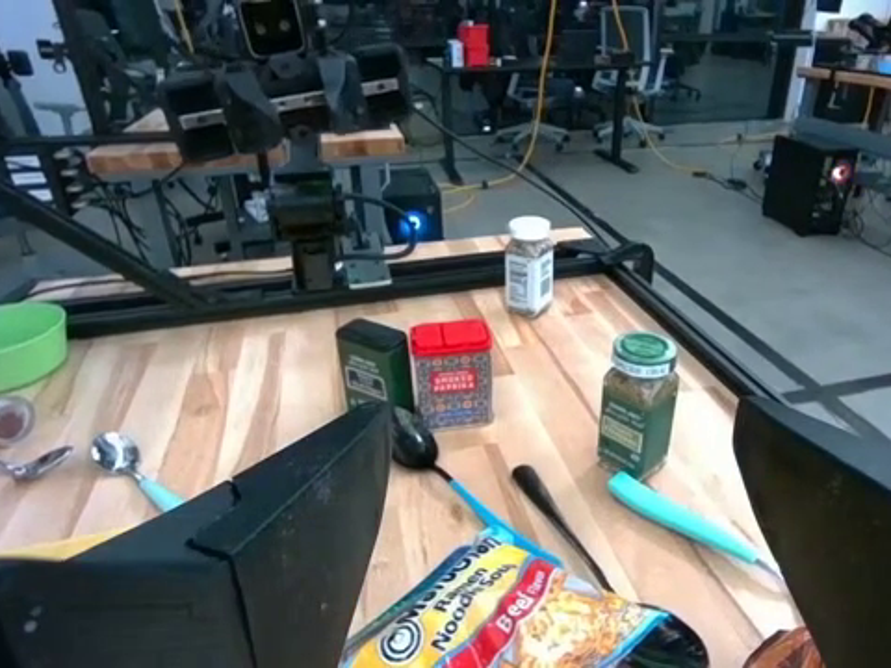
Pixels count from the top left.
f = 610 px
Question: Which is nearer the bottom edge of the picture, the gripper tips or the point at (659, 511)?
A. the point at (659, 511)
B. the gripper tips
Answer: A

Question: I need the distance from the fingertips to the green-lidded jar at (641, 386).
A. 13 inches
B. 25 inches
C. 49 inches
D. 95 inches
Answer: A

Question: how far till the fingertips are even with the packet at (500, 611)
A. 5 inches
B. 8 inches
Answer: A

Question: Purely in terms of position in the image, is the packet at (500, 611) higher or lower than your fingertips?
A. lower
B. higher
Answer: A

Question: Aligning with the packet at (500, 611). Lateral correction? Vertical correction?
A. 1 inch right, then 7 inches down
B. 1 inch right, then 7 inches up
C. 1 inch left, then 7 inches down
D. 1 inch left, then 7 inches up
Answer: C

